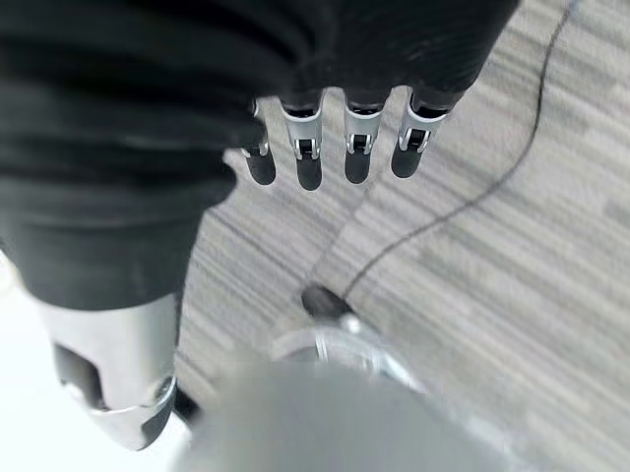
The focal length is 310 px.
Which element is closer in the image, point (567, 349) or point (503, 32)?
point (567, 349)

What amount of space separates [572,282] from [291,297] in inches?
19.53

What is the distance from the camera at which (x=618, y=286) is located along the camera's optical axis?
1.709 ft

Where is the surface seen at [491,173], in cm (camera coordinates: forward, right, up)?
(57.4, 35.4, 14.2)

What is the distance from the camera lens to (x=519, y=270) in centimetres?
55.2

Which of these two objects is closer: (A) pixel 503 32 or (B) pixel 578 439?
(B) pixel 578 439

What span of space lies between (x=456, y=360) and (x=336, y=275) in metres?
0.261

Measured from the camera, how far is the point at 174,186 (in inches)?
2.23

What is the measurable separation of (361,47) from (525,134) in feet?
2.178

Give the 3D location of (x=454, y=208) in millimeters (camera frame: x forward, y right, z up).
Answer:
(581, 288, 78)

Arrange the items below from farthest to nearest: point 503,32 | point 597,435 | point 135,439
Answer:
point 503,32 > point 597,435 > point 135,439

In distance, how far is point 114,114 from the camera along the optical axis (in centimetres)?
4.6

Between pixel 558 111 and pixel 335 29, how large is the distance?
71.4 cm

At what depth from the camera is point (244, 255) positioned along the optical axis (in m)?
0.653

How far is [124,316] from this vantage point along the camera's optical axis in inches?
2.48

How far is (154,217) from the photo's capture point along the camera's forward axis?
0.057 meters

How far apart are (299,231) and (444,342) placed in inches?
13.44

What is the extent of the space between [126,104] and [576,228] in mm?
709

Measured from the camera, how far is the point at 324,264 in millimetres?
618

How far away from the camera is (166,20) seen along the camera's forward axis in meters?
0.044

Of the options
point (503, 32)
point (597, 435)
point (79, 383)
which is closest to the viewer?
point (79, 383)

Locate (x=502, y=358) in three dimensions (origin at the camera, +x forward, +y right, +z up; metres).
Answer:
(0.545, 0.355, -0.189)

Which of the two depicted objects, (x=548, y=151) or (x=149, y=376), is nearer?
(x=149, y=376)
